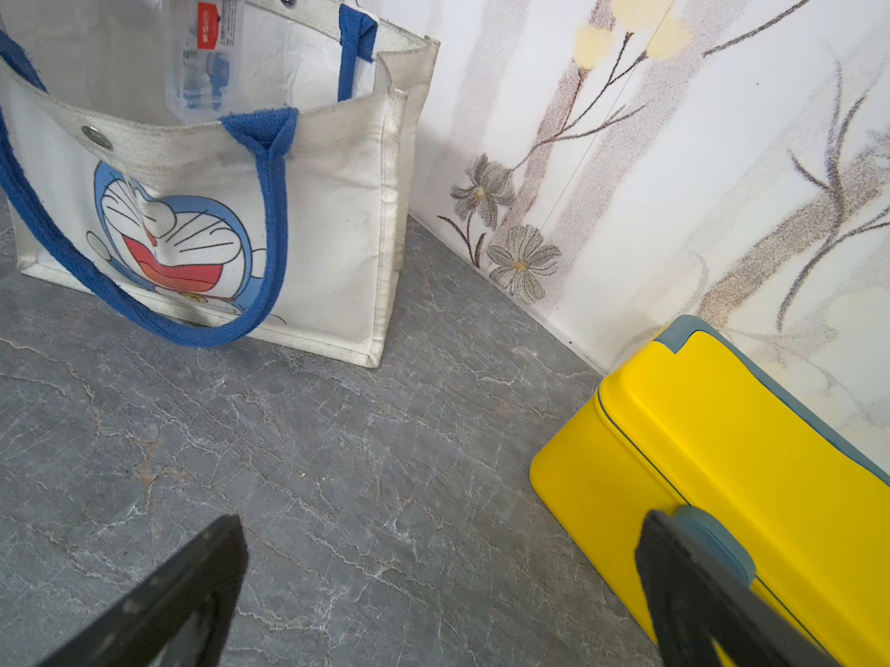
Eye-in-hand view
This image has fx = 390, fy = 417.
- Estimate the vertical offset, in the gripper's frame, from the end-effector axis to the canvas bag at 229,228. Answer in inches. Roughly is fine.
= up 1
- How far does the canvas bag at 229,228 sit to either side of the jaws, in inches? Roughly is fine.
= left 5
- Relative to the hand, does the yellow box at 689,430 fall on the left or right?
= right
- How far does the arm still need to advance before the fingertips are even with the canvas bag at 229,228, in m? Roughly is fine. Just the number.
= 0.18
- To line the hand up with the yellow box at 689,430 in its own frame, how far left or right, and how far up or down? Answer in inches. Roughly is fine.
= right 6, down 3
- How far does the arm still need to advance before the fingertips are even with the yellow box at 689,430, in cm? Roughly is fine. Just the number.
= 14
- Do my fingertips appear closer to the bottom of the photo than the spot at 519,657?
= no
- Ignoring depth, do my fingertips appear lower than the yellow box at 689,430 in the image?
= yes
